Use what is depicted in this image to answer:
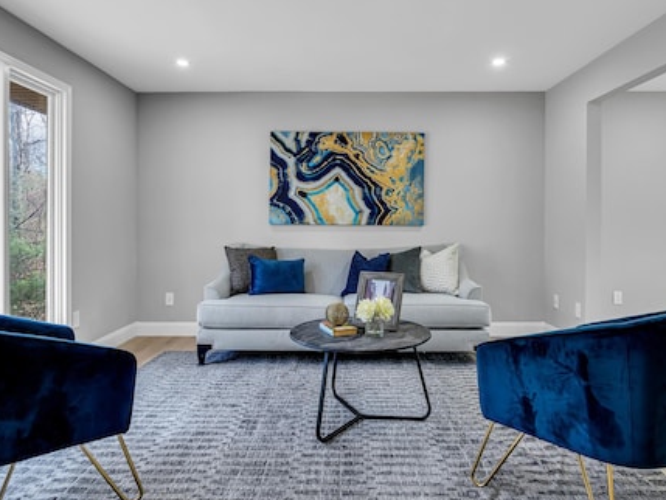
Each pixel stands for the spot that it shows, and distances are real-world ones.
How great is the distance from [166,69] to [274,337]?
2.36 m

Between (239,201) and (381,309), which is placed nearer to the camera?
(381,309)

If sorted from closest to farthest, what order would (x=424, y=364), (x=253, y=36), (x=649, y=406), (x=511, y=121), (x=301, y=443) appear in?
1. (x=649, y=406)
2. (x=301, y=443)
3. (x=253, y=36)
4. (x=424, y=364)
5. (x=511, y=121)

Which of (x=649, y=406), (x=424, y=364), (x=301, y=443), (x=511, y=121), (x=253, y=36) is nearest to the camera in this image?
(x=649, y=406)

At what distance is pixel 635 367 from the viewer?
1.47 meters

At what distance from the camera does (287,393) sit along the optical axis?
303cm

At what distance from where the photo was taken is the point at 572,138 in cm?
389

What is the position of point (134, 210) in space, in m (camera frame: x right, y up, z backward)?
(-1.93, 0.40, -4.52)

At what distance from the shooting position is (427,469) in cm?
209

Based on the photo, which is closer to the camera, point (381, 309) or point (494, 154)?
point (381, 309)

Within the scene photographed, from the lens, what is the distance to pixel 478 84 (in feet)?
13.5

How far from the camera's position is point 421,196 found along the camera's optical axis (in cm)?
445

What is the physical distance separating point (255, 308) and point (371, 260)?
112cm

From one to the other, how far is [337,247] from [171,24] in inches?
95.3

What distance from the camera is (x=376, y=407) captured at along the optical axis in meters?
2.76

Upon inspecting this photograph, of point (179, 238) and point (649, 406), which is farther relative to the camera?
point (179, 238)

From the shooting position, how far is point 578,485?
1980 mm

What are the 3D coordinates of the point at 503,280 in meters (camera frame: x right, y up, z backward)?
(1.67, -0.29, -4.51)

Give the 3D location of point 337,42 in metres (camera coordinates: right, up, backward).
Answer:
(0.03, 1.46, -3.16)

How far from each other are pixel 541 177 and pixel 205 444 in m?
3.78

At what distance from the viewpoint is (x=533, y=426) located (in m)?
1.73

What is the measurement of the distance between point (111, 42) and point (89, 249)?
1.62m

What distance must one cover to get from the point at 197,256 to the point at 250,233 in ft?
1.87
